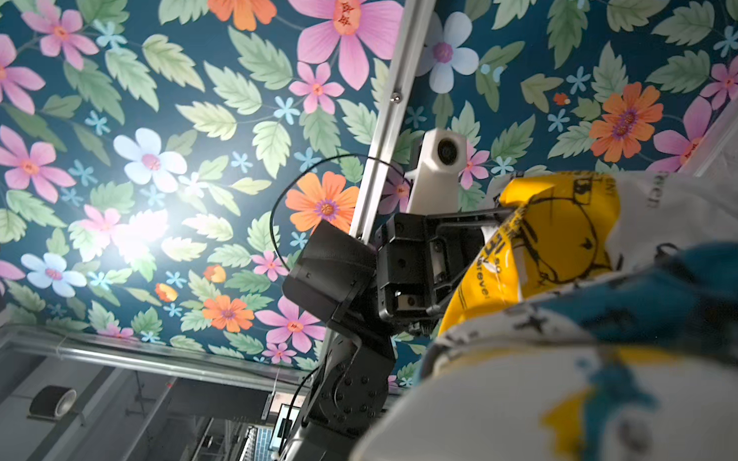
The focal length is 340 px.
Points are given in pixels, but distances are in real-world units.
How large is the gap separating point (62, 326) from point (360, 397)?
0.700 meters

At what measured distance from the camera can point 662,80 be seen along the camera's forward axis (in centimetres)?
36.6

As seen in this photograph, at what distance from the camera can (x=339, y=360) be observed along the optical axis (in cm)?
31.2

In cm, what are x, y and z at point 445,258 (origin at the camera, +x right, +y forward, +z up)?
(5.6, 23.2, -1.8)

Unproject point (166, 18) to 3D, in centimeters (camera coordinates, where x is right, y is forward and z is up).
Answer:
(-22.4, 42.3, 22.7)

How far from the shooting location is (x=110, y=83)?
47.8 cm

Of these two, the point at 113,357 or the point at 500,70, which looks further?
the point at 113,357

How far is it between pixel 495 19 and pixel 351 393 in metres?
0.404

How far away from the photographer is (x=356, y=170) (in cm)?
49.4

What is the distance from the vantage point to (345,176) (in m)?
0.502

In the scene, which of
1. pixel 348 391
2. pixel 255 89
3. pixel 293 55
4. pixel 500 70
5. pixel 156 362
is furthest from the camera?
pixel 156 362

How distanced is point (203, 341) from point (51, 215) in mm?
299

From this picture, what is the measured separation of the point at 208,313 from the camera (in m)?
0.689

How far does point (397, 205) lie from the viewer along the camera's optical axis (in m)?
0.523

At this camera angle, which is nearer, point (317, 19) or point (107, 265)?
point (317, 19)

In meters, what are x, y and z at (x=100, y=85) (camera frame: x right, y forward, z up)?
(-0.323, 0.481, 0.170)

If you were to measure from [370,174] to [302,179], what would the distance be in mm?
115

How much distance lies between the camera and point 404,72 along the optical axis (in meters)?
0.379

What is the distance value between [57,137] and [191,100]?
19.7cm

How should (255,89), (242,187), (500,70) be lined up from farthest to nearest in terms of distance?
(242,187)
(255,89)
(500,70)

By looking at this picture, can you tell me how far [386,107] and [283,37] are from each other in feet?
0.469

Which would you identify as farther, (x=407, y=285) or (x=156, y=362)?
(x=156, y=362)

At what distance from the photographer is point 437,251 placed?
9.21 inches
